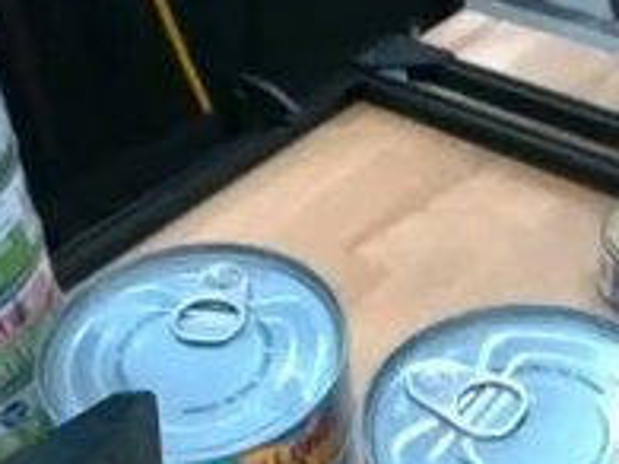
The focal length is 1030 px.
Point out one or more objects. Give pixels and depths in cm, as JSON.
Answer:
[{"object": "blue tin", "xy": [204, 446], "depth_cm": 25.8}]

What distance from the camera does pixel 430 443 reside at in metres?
0.254

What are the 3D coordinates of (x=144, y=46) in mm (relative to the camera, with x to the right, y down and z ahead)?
(-333, -373, 2095)

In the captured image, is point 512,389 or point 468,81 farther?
point 468,81

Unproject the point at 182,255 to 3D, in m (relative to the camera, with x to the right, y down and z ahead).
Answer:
(-0.040, 0.008, 0.322)

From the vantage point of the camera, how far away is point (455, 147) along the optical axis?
2.679ft

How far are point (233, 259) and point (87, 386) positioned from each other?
64 mm

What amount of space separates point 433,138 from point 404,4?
133.9cm

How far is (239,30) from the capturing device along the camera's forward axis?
2079 millimetres

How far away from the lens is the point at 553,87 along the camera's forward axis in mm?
872

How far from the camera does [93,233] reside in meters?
0.727

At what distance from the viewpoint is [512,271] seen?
687 millimetres

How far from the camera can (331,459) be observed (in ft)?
0.920

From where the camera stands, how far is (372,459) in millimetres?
250

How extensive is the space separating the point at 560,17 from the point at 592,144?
94.44 inches

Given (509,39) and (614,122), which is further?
(509,39)

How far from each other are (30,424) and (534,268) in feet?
1.425
